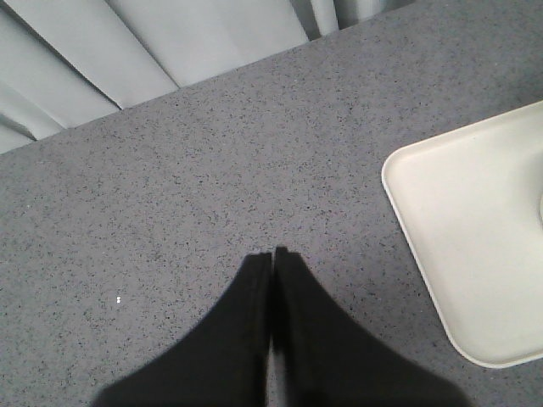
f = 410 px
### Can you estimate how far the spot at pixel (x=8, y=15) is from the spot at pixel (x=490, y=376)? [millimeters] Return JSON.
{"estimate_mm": 576}

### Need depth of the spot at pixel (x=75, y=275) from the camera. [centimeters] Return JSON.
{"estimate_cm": 49.0}

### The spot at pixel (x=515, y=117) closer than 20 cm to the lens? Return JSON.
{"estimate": false}

